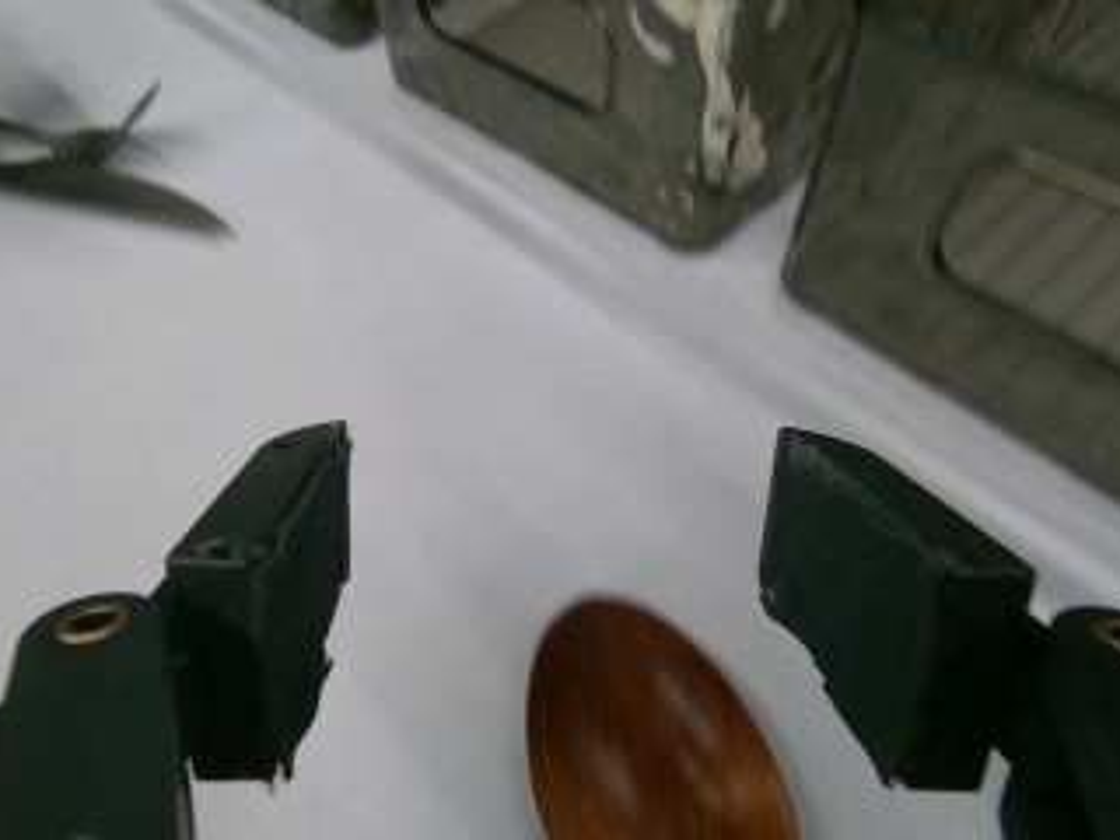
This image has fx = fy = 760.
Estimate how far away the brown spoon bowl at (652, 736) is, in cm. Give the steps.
Physical size ≈ 4.0 cm
Edges: (526, 717), (750, 717)
Size in the image = 750 - 526 = 224 px
Distance from the camera = focal length · physical size / size in the image = 760 · 4.0 / 224 = 13.6 cm
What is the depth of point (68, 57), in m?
0.33
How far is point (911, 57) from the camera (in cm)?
14.1
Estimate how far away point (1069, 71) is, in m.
0.24
